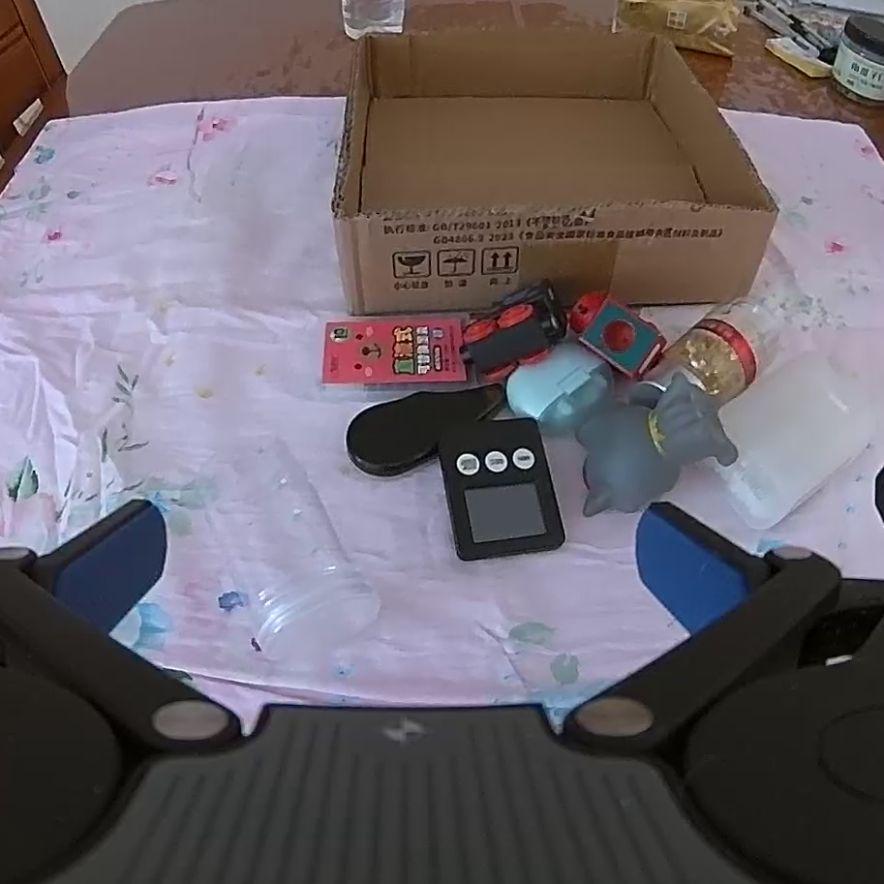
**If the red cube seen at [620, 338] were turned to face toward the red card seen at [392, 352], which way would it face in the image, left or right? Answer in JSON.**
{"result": "left"}

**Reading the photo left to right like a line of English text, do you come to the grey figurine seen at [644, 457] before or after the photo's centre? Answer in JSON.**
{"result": "after"}

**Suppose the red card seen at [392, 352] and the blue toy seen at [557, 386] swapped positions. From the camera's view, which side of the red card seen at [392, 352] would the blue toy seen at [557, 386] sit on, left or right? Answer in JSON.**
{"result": "left"}

